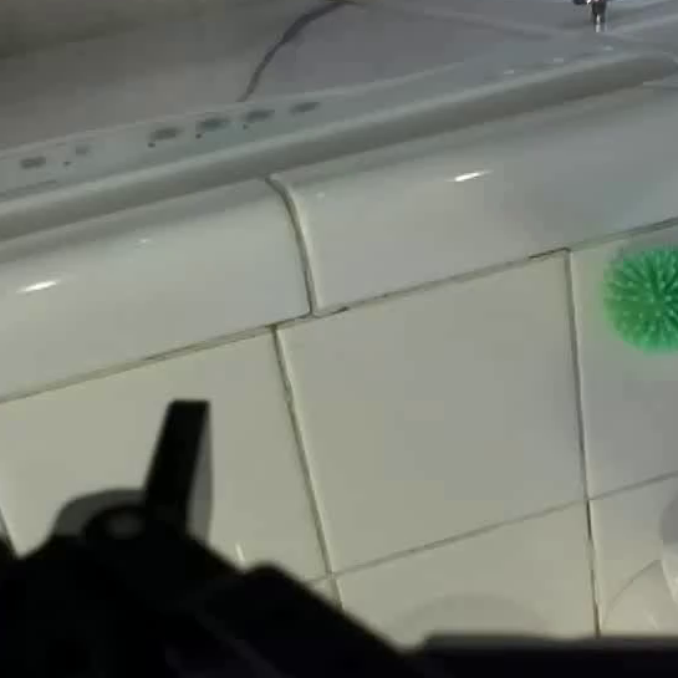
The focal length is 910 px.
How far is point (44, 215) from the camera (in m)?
0.340
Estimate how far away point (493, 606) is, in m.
0.390
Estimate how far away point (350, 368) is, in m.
0.334
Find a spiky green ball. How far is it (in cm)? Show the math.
Pixel: (662, 297)
Edge pixels: (661, 246), (661, 351)
Span in the image = 351 - 246 = 105 px
Physical span ≈ 3.7 cm
Depth = focal length · physical span / span in the image = 910 · 3.7 / 105 = 32.1 cm
